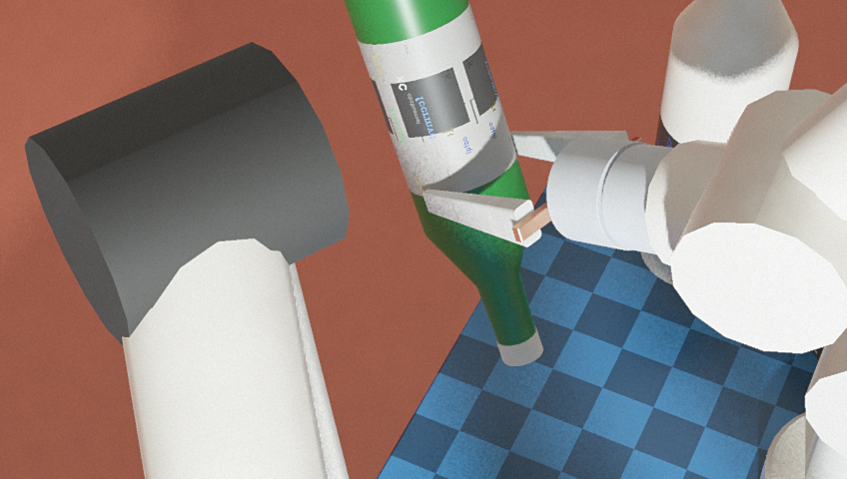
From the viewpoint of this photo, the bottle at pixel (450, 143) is 100.0cm away.
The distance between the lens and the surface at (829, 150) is 79.3cm.
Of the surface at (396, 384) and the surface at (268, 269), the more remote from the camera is the surface at (396, 384).
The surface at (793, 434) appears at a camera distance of 111.9cm.
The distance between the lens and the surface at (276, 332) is 53.9cm.
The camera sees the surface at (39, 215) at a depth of 240.1cm.
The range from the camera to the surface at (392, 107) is 100.2cm.
